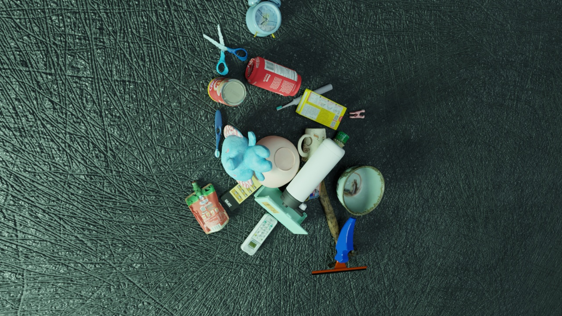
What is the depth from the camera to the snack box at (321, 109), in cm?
119.5
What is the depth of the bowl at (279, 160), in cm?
113.6
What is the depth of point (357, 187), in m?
1.236
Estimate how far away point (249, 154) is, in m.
0.999
